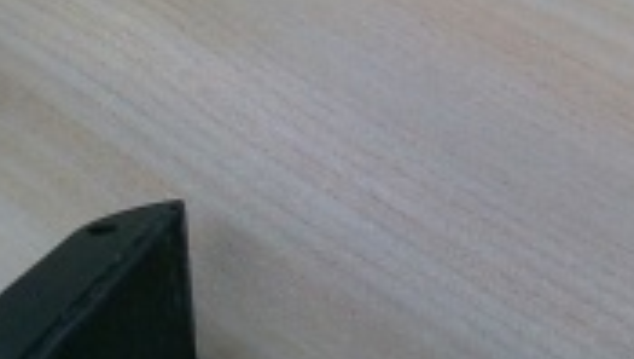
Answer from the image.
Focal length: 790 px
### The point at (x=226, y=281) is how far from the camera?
11.0 cm.

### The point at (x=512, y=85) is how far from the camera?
11.9 cm.

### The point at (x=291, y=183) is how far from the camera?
11.6 cm.

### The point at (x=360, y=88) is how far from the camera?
12.3 cm.

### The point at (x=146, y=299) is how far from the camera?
7.9 cm.

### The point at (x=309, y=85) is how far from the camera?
12.4 cm.

